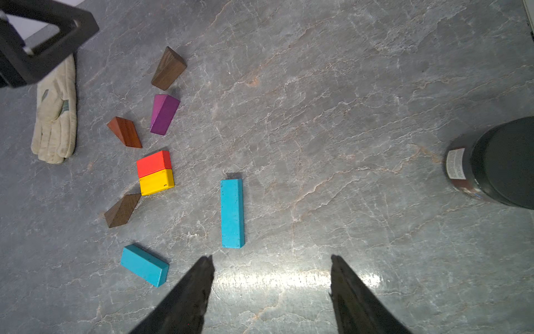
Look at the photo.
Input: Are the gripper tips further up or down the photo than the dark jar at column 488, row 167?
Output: Down.
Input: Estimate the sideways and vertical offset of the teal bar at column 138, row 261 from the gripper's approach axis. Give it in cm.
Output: 21.7 centimetres left; 18.7 centimetres down.
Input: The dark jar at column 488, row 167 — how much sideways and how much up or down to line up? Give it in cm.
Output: 18.3 centimetres right; 1.6 centimetres up.
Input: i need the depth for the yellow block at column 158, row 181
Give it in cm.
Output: 30.8 centimetres.
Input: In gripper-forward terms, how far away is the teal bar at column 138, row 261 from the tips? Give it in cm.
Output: 14.7 centimetres.
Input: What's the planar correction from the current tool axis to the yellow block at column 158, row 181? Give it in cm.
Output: 18.1 centimetres left; 7.4 centimetres down.
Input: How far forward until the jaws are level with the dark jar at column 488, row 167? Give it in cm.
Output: 7.7 centimetres.
